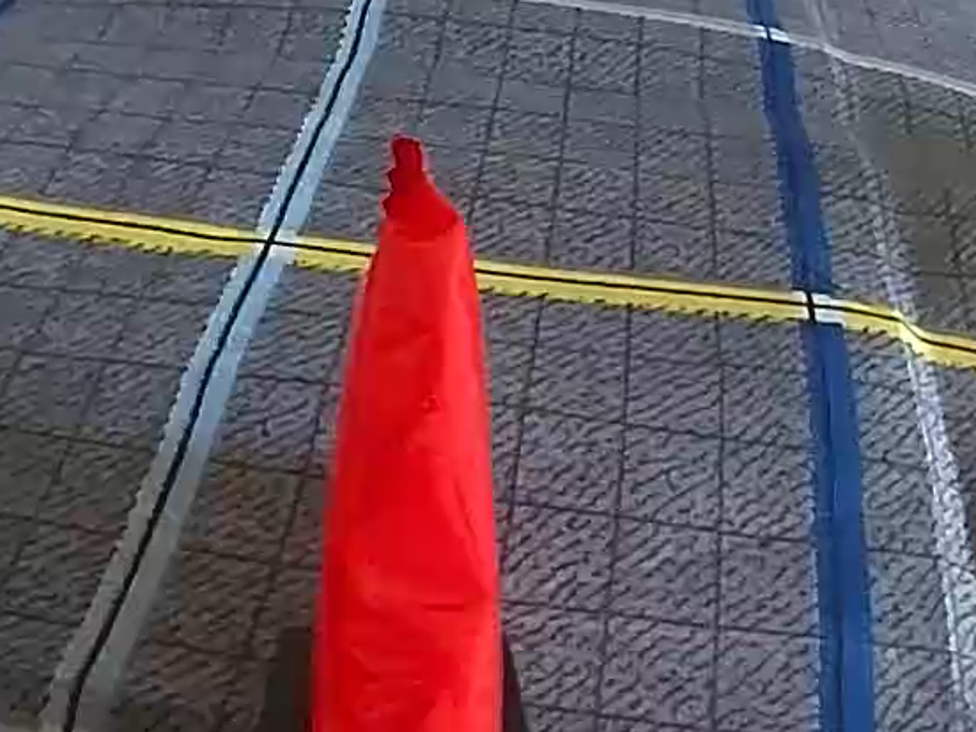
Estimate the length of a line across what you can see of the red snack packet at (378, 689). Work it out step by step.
Physical size ≈ 1.6 cm
Opposite edges: (311, 688), (499, 692)
Apparent size = sqrt((499 - 311)^2 + (692 - 688)^2) = 188 px
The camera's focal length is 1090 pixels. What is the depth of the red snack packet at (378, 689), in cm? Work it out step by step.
Distance = focal length * physical size / apparent size = 1090 * 1.6 / 188 = 9.3 cm
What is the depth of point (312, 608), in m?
0.15
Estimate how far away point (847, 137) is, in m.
0.24
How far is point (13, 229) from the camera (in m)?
0.21
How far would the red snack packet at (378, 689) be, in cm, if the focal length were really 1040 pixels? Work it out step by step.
Distance = focal length * physical size / apparent size = 1040 * 1.6 / 188 = 8.9 cm
